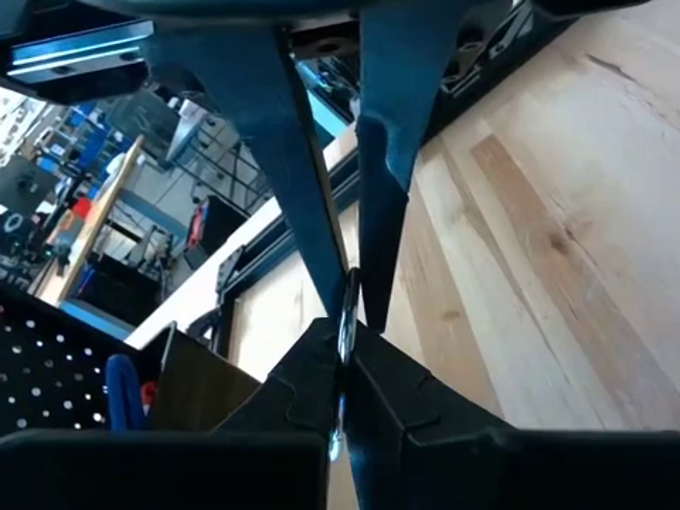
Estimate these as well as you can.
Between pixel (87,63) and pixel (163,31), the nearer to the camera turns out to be pixel (163,31).
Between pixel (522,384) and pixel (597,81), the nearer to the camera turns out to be pixel (522,384).
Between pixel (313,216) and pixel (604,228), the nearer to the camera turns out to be pixel (313,216).
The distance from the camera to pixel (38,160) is 3915 mm.
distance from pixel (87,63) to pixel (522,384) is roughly 289 mm
